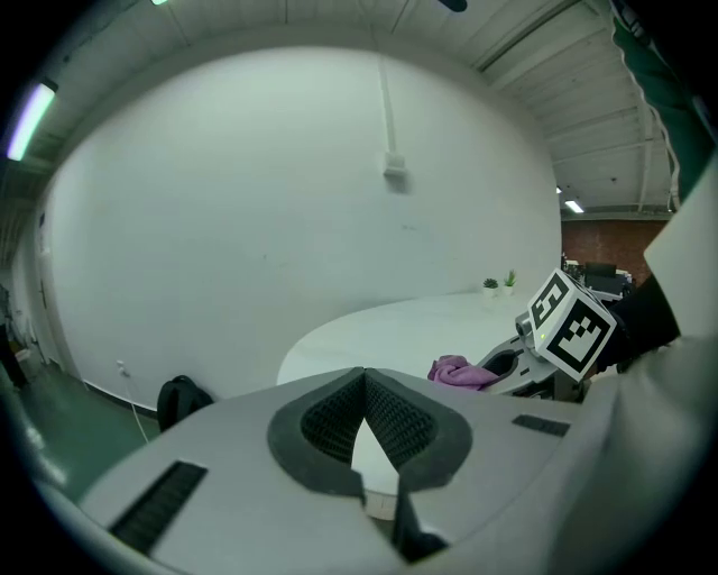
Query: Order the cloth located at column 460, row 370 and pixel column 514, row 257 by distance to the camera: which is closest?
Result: cloth located at column 460, row 370
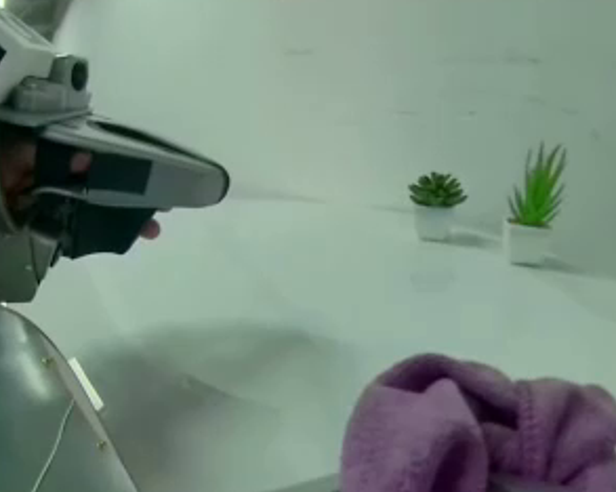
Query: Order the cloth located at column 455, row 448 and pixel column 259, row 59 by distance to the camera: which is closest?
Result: cloth located at column 455, row 448
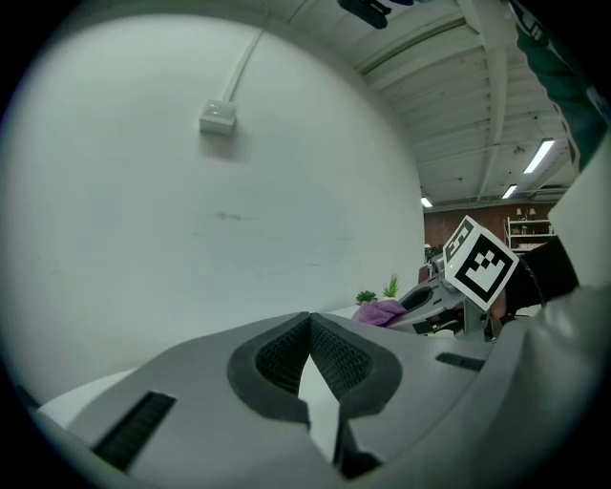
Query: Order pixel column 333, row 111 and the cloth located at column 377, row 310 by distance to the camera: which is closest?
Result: cloth located at column 377, row 310
